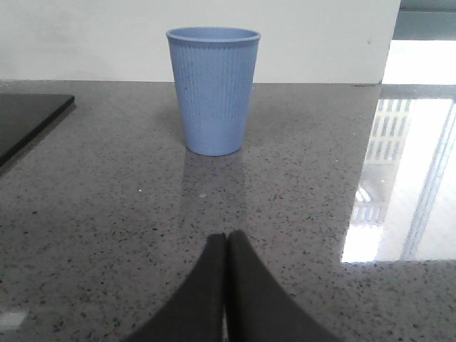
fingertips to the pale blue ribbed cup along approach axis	0.196 metres
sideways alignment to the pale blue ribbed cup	0.016 metres left
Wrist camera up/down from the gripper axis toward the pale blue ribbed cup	up
